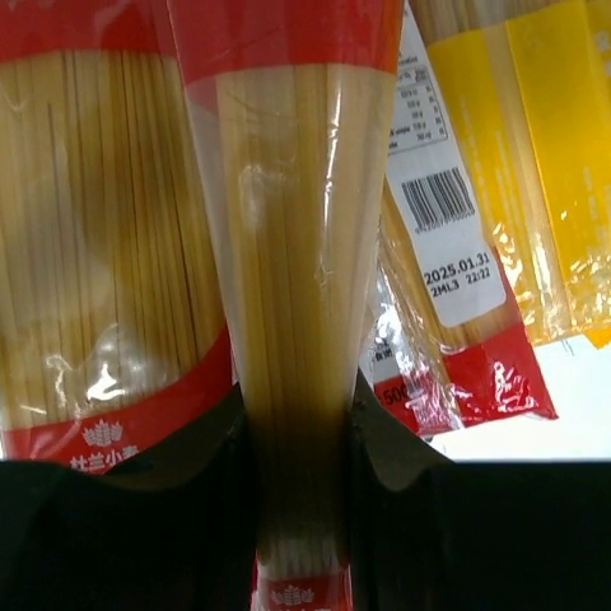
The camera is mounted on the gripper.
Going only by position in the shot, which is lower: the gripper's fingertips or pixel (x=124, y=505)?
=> pixel (x=124, y=505)
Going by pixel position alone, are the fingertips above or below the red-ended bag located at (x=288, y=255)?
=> below
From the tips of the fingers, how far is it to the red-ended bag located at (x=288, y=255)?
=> 0.061 metres
